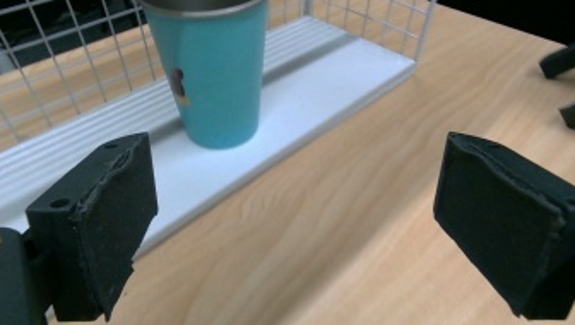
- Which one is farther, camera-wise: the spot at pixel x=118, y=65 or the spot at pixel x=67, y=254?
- The spot at pixel x=118, y=65.
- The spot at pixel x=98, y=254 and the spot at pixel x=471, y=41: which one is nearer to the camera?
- The spot at pixel x=98, y=254.
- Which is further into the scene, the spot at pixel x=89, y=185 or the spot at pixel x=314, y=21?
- The spot at pixel x=314, y=21.
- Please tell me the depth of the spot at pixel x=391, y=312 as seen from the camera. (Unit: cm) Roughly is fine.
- 22 centimetres.
